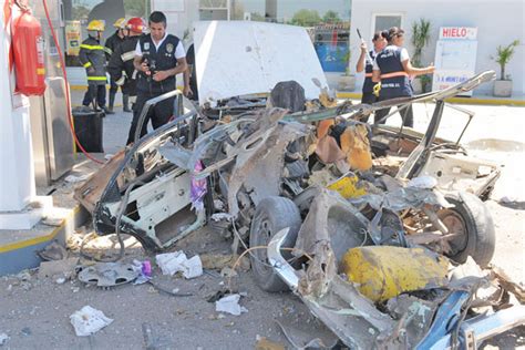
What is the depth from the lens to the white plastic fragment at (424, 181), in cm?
373.6
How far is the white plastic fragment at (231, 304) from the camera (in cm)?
368.9
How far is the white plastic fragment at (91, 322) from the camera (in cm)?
346.9
